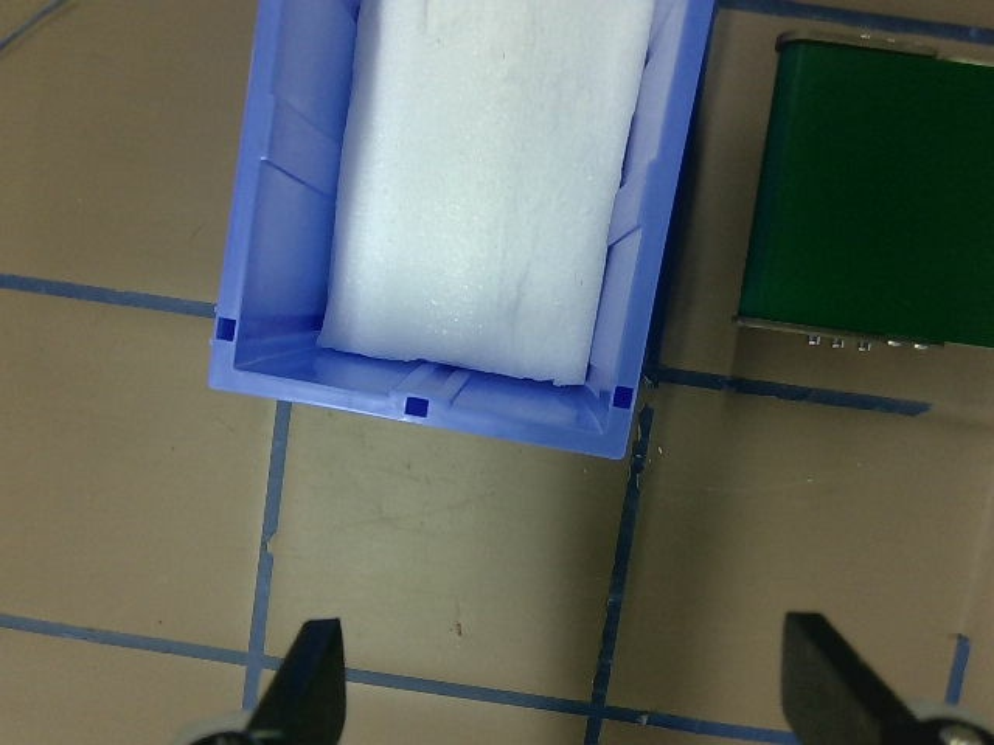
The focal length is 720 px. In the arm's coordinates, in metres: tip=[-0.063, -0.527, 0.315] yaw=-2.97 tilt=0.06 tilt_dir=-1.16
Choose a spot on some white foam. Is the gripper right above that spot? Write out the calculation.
White foam: pixel (491, 109)
Going straight down, the gripper lands at: (531, 434)
Error right in the image ≈ -0.020 m
Error up in the image ≈ 0.201 m
Image right, in the arm's axes = (cos(yaw), sin(yaw)) = (cos(-2.97), sin(-2.97)) = (-0.985, -0.171)
Image up, in the arm's axes = (-sin(yaw), cos(yaw)) = (0.171, -0.985)
Move = error right × image right + error up × image up = -0.020 × (-0.985, -0.171) + 0.201 × (0.171, -0.985) = (0.054, -0.195) m
Target = tip + move = (-0.063, -0.527) + (0.054, -0.195) = (-0.009, -0.722) m
Length of the move = √(0.054² + (-0.195)²) = 0.202 m
Lined up (within 0.02 m)? 0.202 ≥ 0.02, so no
